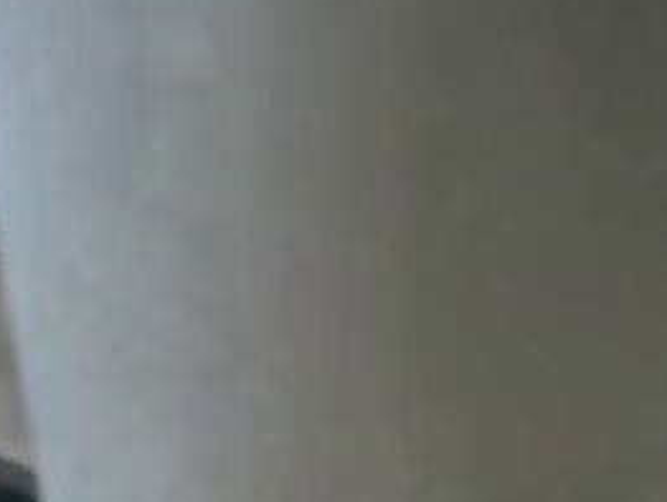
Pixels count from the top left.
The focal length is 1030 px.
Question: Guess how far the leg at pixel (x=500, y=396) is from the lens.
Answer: 4.8 cm

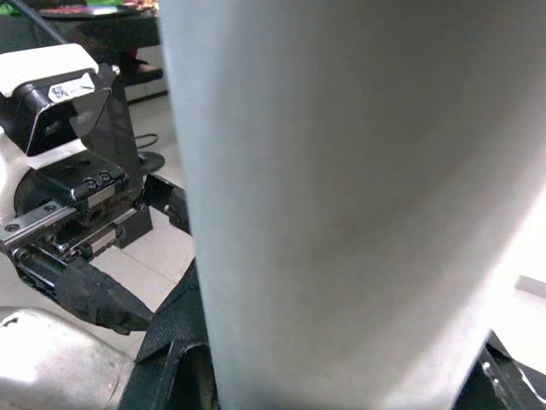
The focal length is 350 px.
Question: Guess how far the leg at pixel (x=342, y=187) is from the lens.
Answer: 5.4 cm

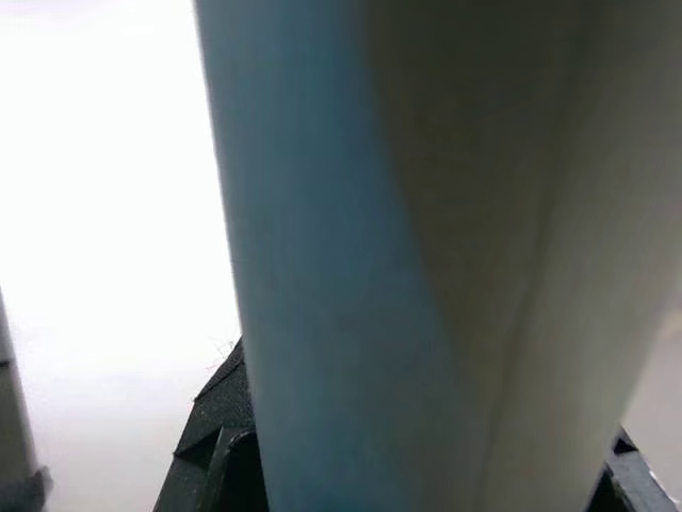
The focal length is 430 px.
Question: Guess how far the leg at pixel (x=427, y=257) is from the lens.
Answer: 6.3 cm

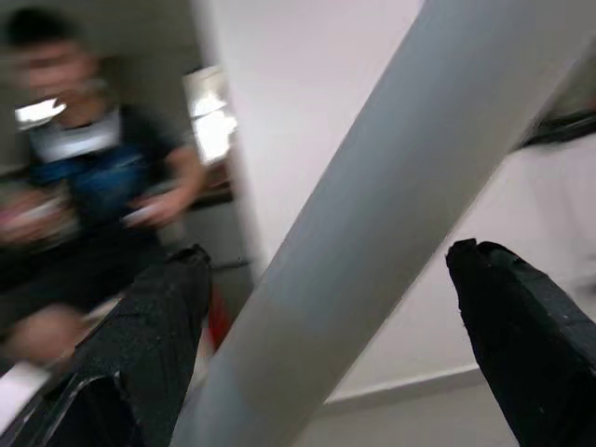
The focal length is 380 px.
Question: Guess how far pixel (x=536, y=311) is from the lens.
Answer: 6.7 cm

